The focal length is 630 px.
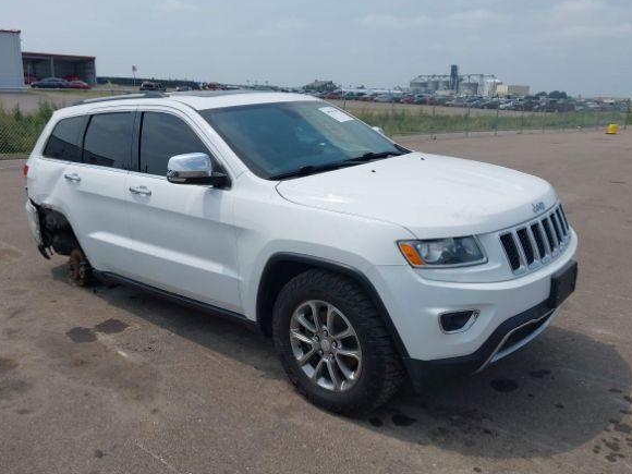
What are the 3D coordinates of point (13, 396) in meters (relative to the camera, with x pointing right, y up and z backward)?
(-1.84, -0.97, -3.86)

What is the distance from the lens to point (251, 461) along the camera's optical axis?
124 inches

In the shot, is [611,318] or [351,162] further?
[611,318]

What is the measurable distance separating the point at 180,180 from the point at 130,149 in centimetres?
106

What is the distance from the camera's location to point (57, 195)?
5359 millimetres

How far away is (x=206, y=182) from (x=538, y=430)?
2.37 m

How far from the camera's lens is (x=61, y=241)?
5642 millimetres

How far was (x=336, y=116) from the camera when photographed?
193 inches

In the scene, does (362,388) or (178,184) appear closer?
(362,388)

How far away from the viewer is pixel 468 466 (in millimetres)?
3086

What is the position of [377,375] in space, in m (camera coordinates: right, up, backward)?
(0.32, -0.72, -3.26)

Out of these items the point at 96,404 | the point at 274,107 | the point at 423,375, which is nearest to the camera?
the point at 423,375

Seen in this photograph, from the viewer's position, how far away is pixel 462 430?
3.41 metres

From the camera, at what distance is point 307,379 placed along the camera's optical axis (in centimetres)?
366

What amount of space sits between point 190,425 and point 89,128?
2806mm

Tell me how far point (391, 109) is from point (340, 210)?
22463 millimetres

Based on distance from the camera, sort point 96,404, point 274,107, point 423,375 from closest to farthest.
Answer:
point 423,375 < point 96,404 < point 274,107

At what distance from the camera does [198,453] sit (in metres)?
3.23

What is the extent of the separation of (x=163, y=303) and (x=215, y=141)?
1931 millimetres

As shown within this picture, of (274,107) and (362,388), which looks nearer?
(362,388)

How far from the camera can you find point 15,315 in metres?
5.18

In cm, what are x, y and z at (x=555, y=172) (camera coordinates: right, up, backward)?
(534, 144, -1395)

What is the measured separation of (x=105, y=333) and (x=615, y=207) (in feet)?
26.3
